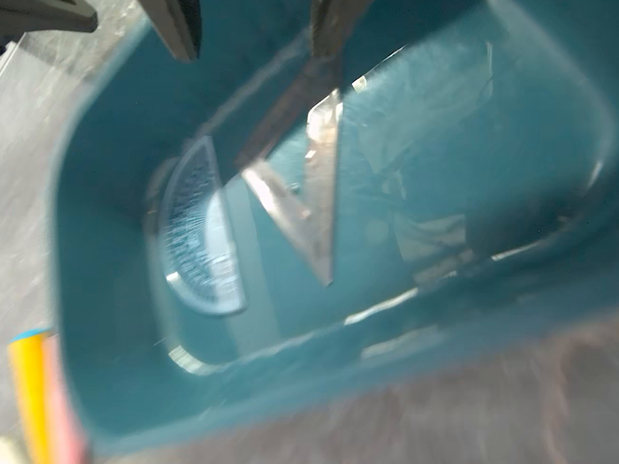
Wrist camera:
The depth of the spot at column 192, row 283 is 18.2 cm.
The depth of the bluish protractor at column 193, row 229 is 18.9 cm.
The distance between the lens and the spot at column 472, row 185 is 12.8 cm.
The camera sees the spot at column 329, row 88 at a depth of 16.2 cm.
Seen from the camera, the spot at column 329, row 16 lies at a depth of 7.5 cm.
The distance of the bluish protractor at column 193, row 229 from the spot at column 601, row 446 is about 18.5 cm.
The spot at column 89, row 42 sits 30.9 cm from the camera.
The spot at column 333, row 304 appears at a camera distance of 14.3 cm.
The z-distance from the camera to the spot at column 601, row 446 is 10.8 cm.
